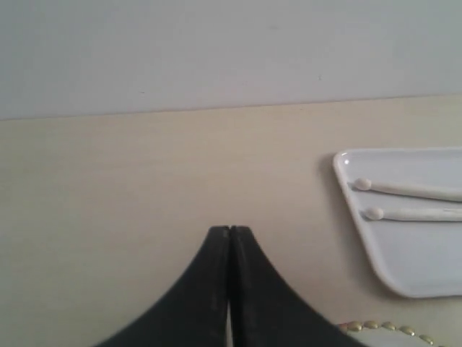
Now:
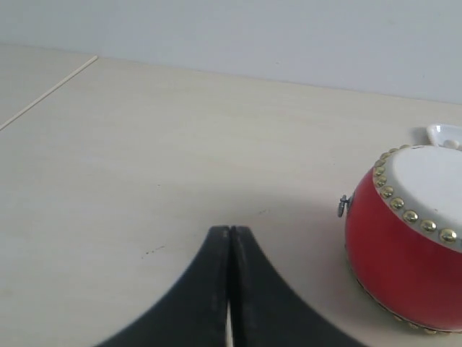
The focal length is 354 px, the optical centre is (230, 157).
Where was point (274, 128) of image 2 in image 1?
[163, 229]
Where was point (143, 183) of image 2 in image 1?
out of view
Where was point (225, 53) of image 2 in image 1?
[78, 102]
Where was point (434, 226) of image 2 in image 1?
out of view
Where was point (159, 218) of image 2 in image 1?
out of view
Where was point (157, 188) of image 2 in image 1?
out of view
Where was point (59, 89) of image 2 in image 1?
out of view
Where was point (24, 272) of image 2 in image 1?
out of view
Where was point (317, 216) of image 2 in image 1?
out of view
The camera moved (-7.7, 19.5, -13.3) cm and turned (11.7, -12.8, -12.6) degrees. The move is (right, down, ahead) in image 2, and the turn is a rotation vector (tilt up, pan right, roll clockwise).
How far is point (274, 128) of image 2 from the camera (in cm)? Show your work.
In image 1: (163, 229)
Lens distortion: small
Without the rotation = (163, 229) rotated by (-11.7, 12.8, 12.6) degrees = (218, 297)
Parallax in y = 297 − 128 = 169 px
Pixels from centre = 297 − 157 = 140 px
Depth = (focal length × move down − pixels from centre × move ahead) ÷ parallax = (354 × 19.5 − 140 × (-13.3)) ÷ 169 = (6903 − (-1862)) ÷ 169 = 8765 ÷ 169 = 51.9 cm
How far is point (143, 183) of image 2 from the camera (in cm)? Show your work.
In image 1: out of view, so can't triangulate
Depth by eye ≈ 40.3 cm
